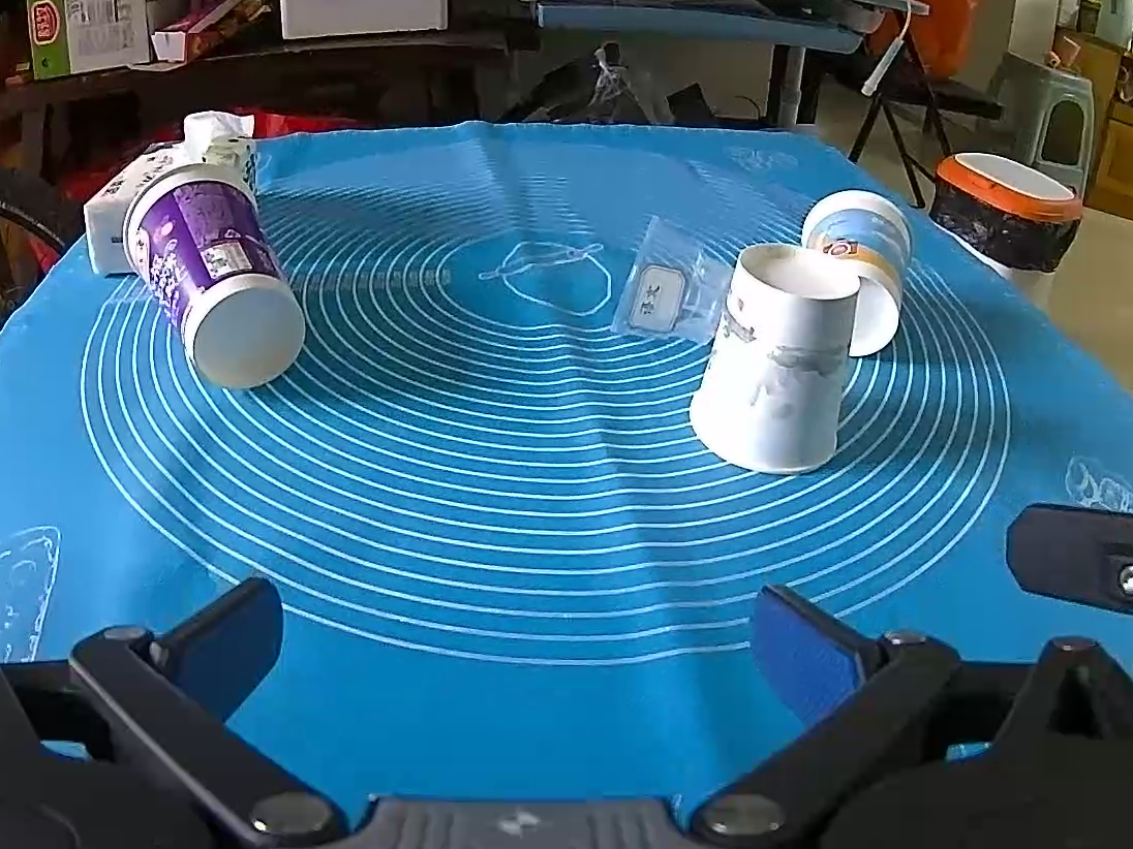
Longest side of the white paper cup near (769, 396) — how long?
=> 9 centimeters
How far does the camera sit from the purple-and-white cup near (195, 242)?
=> 32 centimeters
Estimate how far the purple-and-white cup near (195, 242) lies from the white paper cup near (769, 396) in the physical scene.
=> 25 centimeters
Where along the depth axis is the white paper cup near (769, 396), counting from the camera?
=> 28 centimeters
